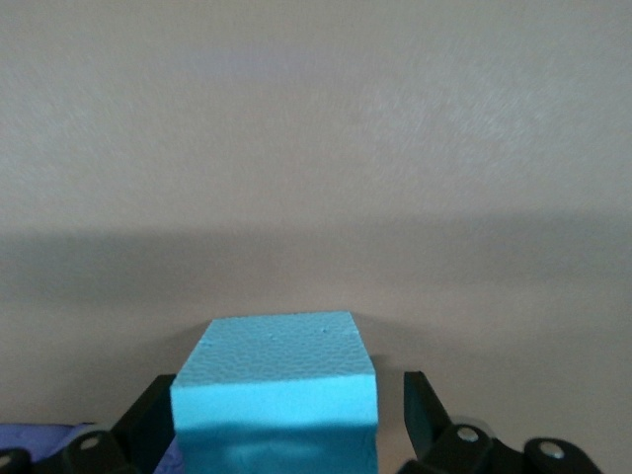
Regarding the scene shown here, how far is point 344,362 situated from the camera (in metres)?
0.116

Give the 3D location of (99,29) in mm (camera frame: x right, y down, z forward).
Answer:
(-86, -82, 148)

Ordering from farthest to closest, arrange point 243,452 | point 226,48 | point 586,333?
point 586,333 > point 226,48 > point 243,452

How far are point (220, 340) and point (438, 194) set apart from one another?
106 mm

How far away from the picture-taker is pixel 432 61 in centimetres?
15.5

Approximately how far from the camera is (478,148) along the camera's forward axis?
0.526 ft

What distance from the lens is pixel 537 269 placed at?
0.168m

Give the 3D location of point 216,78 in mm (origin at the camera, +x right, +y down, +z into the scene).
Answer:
(-41, -64, 152)

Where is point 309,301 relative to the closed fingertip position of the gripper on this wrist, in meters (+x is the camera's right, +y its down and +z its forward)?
(0.007, -0.033, 0.001)

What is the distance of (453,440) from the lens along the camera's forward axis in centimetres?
10.2

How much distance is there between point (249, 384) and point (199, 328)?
0.067 meters

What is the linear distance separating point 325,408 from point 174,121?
12.2cm

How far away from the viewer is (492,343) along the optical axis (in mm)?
171

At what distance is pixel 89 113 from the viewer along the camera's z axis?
15.2 centimetres

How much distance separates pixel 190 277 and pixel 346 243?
0.223 feet

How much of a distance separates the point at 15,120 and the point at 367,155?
0.143 metres

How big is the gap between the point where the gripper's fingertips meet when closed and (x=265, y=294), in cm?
3.8

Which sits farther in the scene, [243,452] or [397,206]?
[397,206]

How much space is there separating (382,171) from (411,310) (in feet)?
0.203

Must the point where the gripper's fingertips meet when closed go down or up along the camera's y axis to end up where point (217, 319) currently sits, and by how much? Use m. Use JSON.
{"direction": "up", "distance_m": 0.025}

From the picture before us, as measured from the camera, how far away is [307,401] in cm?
10.7

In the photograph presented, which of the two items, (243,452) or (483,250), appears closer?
(243,452)

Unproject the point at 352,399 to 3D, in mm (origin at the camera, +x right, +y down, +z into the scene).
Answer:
(9, 45, 107)

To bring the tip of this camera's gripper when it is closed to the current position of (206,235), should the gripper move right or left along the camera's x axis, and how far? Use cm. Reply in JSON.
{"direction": "left", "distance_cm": 3.6}

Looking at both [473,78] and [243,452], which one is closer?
[243,452]

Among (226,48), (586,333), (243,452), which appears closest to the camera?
(243,452)

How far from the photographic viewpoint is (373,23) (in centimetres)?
15.2
